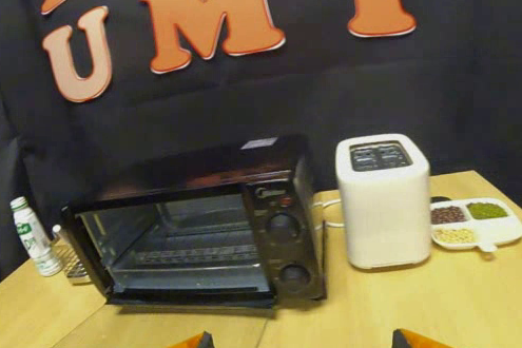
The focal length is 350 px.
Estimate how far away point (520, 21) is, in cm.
58.1
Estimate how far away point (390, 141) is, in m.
0.518
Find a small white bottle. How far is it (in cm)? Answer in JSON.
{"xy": [32, 234], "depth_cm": 52.0}
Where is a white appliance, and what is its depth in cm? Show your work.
Position in the image: (379, 160)
Endpoints: (341, 205), (429, 195)
Span in the image = sqrt((429 - 341)^2 + (205 - 195)^2) = 89 px
Actual span ≈ 10.7 cm
Distance = focal length * actual span / span in the image = 350 * 10.7 / 89 = 42.1 cm
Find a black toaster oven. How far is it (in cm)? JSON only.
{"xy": [196, 232], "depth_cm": 52.5}
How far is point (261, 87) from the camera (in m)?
0.741
